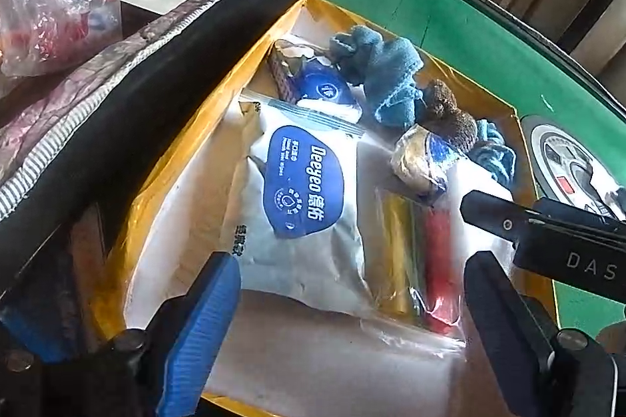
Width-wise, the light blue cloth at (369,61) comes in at 0.049 meters.
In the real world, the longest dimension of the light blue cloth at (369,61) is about 0.080 meters.
